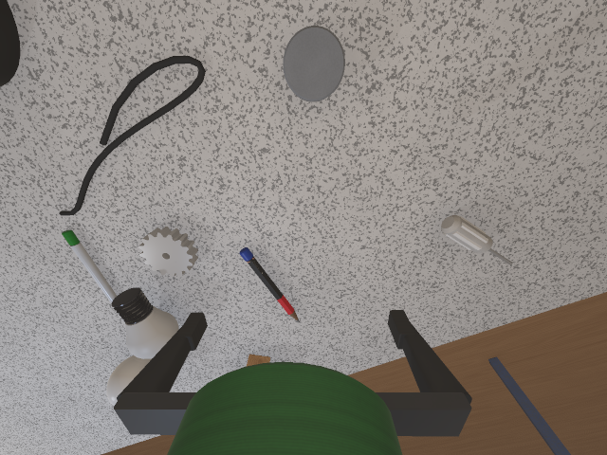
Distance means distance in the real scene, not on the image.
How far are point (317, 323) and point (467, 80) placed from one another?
0.848 ft

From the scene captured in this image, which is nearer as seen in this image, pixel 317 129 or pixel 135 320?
pixel 317 129

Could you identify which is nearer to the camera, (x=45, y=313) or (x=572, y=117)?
(x=572, y=117)

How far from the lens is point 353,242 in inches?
8.45

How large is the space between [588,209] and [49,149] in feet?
1.47

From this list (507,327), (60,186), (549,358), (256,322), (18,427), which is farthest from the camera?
(549,358)

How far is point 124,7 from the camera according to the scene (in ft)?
0.46

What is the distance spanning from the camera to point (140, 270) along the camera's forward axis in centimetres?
23.6

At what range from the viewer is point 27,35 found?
14.8cm

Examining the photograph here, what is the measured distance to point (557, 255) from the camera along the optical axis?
0.709 ft

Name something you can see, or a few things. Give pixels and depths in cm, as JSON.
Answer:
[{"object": "screwdriver", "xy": [469, 236], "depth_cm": 18.8}, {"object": "cylinder", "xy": [314, 63], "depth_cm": 13.5}, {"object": "pencil", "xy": [267, 282], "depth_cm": 22.8}, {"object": "gear", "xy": [169, 251], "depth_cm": 20.9}, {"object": "pen", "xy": [89, 263], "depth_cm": 22.6}, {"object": "bulb", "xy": [144, 323], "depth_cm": 22.4}]

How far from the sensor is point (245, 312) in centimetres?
26.1

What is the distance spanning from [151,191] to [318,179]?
144mm

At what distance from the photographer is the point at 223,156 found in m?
0.18

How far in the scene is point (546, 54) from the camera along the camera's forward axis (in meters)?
0.15

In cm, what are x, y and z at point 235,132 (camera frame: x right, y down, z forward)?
(-5.1, -7.2, 17.3)

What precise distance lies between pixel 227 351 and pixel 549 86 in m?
0.39

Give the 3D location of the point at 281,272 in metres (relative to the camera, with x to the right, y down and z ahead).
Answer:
(-0.023, 0.046, 0.233)
